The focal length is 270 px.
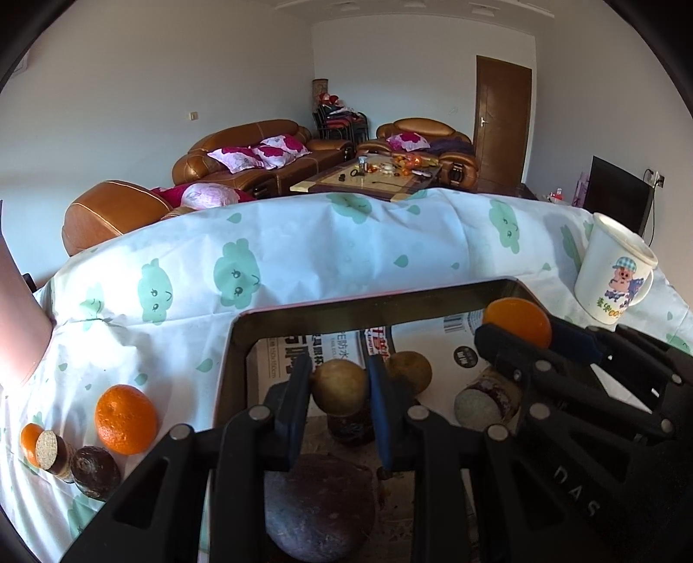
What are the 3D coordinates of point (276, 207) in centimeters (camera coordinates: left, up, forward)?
(5.8, 8.2, 23.1)

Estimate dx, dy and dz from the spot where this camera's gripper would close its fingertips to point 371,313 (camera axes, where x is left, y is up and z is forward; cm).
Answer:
(-2.1, 2.4, 3.8)

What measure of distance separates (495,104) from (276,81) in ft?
10.563

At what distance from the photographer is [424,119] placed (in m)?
3.081

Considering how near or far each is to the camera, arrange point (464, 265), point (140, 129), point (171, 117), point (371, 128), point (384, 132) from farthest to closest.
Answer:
point (371, 128) > point (384, 132) > point (171, 117) > point (140, 129) > point (464, 265)

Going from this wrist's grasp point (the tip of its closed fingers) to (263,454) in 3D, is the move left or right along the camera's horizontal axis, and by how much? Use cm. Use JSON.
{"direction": "left", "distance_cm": 2.1}

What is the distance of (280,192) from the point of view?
2.105 meters

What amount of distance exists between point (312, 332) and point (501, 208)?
0.247 m

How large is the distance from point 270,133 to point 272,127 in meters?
0.135

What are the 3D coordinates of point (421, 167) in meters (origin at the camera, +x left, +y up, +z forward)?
(-0.659, 1.021, 1.858)

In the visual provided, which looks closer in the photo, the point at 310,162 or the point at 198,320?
the point at 198,320

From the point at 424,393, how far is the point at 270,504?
0.113 metres

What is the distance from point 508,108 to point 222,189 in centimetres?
417.0

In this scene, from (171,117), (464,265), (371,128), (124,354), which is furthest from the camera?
(371,128)

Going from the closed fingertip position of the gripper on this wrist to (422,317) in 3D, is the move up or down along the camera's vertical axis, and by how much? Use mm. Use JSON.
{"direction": "up", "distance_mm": 20}

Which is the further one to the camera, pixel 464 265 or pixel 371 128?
pixel 371 128

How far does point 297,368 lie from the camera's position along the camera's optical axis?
0.343 feet

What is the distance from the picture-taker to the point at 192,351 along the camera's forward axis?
0.178 m

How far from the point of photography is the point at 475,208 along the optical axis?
247 mm

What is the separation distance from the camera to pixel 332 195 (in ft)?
0.802

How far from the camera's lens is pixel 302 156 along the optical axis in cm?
259.6

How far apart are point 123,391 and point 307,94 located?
4.608 metres

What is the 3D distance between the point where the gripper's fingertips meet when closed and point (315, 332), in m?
0.047

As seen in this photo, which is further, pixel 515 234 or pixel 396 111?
pixel 396 111

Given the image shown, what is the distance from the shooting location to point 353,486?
8.0 centimetres

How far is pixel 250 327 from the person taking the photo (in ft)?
0.512

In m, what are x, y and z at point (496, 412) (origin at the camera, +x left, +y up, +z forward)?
(-0.079, -0.058, 0.106)
